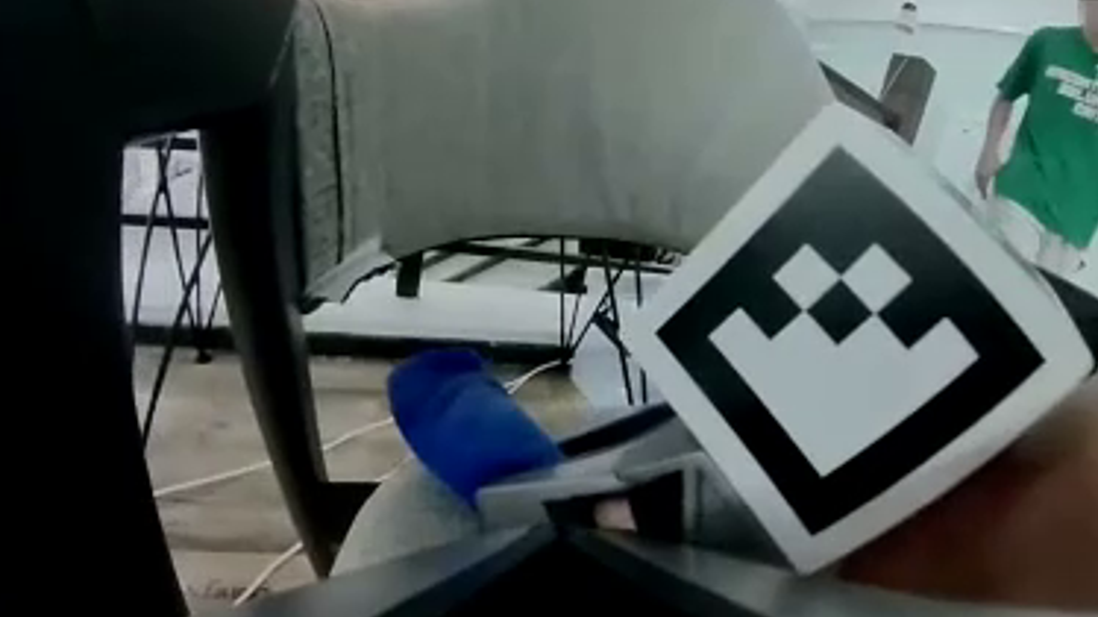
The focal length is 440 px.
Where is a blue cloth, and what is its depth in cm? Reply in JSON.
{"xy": [465, 430], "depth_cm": 18.7}
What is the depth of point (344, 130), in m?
0.139
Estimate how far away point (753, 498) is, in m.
0.078
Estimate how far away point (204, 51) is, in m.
0.062
